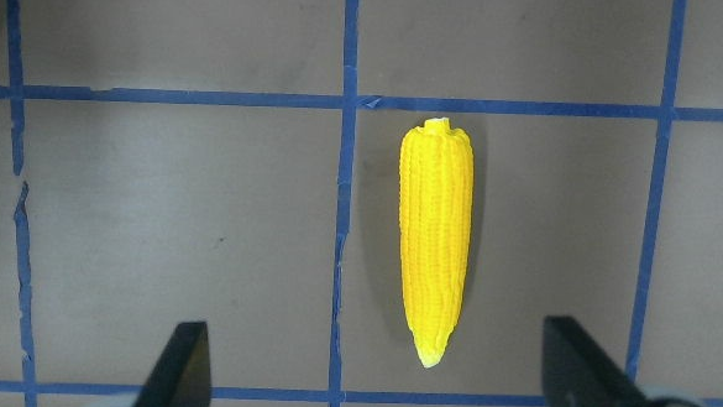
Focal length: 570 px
- What tool-frame translation puts the tip on the corn at x=435, y=160? (Unit: m) No need to be exact. Tell me briefly.
- Shift 0.06 m to the right, 0.01 m up and 0.23 m forward.
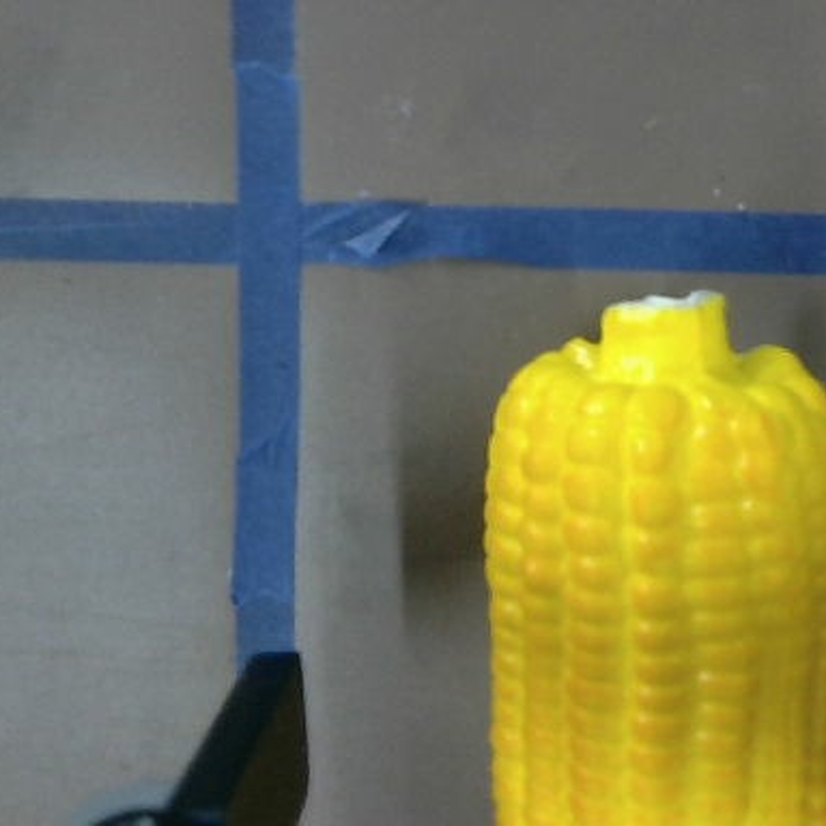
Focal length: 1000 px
- What tool-frame translation puts the tip on the corn at x=670, y=545? (Unit: m) No need to be exact. Tell me briefly.
- Shift 0.01 m to the right, 0.03 m up and 0.03 m back.
